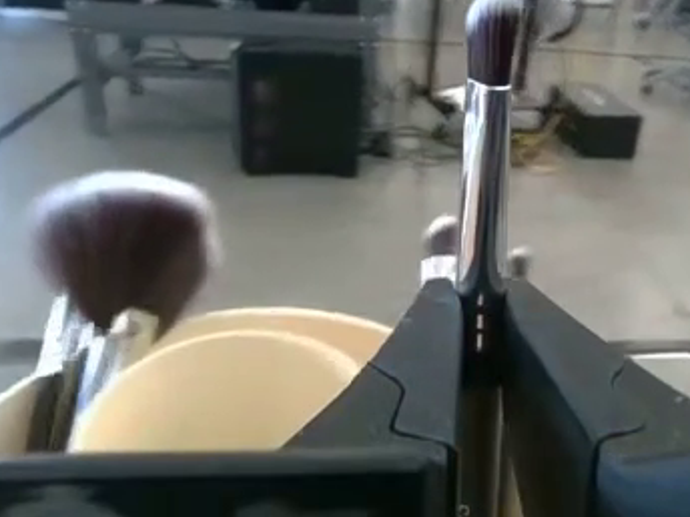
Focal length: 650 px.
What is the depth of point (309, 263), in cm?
197.6
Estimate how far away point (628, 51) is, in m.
4.430
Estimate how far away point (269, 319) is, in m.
0.205
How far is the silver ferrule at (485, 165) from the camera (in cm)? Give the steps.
True span ≈ 3.2 cm
Endpoints: (479, 296), (489, 86)
Span in the image = sqrt((489 - 479)^2 + (296 - 86)^2) = 210 px
Distance = focal length * true span / span in the image = 650 * 3.2 / 210 = 9.9 cm
